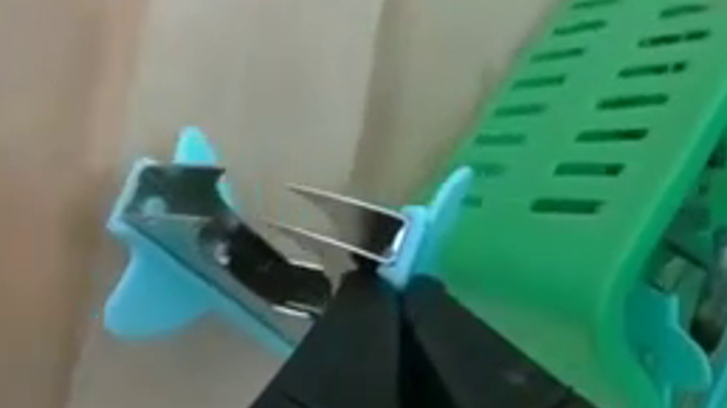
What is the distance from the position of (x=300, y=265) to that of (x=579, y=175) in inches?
1.70

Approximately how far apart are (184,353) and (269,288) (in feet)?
0.060

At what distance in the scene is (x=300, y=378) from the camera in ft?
0.257

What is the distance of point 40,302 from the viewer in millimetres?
124

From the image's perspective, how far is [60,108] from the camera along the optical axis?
0.399 ft

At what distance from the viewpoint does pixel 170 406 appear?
140mm

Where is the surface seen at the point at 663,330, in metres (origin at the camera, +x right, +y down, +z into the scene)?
(0.059, 0.025, 0.186)

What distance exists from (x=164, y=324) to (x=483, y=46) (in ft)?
0.261

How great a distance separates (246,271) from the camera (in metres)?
0.134

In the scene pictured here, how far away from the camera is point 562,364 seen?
0.407 ft

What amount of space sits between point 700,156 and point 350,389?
68 mm

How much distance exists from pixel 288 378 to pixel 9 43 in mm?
65

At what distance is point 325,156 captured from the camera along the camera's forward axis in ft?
0.500

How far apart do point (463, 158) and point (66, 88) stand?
0.072 metres

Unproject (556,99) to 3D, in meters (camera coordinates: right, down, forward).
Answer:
(0.032, -0.018, 0.155)

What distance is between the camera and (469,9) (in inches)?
6.64

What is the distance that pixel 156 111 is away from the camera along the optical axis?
0.429ft

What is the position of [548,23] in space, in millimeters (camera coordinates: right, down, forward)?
(36, -36, 182)
